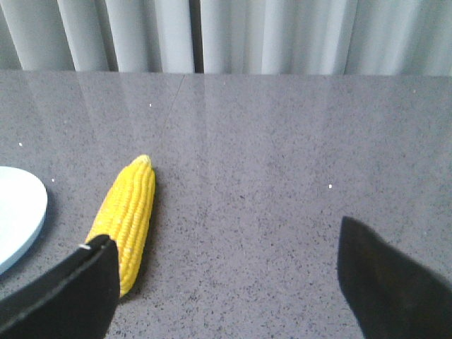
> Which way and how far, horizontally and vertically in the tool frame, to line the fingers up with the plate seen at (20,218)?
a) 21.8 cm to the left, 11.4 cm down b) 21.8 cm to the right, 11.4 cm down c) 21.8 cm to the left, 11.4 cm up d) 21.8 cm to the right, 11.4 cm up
a)
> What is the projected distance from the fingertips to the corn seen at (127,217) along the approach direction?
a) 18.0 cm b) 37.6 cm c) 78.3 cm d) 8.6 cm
a)
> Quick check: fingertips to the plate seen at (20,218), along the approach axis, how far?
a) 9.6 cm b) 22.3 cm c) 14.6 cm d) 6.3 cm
b)
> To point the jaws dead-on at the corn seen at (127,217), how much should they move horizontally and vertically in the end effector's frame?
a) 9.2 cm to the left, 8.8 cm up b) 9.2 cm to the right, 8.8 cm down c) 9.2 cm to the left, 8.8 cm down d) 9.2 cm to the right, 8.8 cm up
c)
